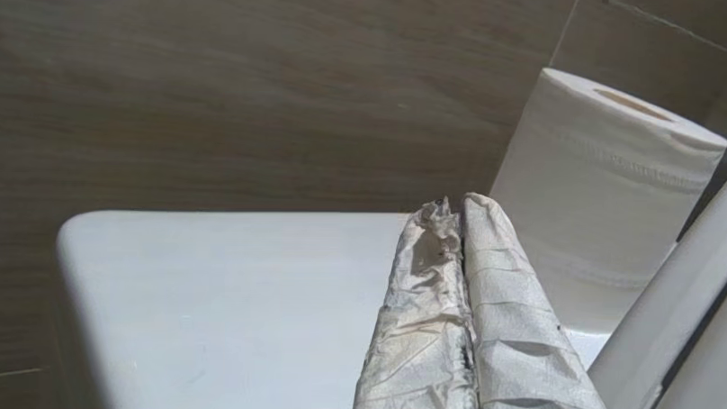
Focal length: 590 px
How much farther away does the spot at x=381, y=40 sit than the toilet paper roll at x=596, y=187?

5.5 inches

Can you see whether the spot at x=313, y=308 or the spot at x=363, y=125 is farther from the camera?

the spot at x=363, y=125

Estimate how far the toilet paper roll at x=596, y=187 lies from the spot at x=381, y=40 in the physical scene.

7.6 inches

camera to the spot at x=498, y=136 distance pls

19.4 inches

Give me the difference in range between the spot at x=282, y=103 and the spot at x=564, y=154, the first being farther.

4.8 inches

